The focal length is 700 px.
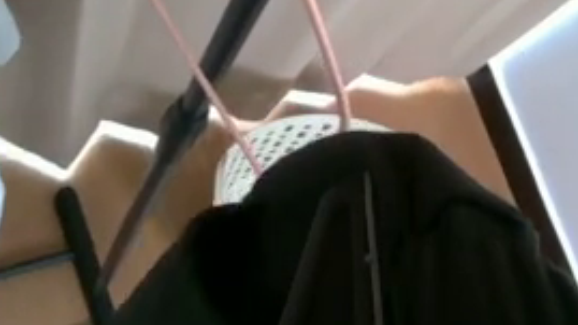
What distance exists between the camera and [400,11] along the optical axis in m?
1.220

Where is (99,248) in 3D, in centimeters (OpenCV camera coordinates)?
(-34.8, 16.2, 133.2)

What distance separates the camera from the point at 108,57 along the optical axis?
3.491 feet

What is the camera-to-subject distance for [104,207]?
1367 millimetres

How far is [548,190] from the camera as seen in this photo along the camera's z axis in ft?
5.321

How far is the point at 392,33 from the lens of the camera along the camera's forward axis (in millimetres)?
1316

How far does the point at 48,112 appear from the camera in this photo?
3.530ft

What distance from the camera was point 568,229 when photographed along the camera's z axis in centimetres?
159.1

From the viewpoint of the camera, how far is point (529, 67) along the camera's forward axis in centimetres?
159.9

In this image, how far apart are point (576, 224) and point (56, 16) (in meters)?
1.214

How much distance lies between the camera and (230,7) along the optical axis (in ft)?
1.370

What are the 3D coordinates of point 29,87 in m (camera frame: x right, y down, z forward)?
(-0.357, -0.102, 1.018)

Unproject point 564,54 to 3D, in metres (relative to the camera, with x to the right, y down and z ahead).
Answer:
(0.595, -0.232, 1.503)
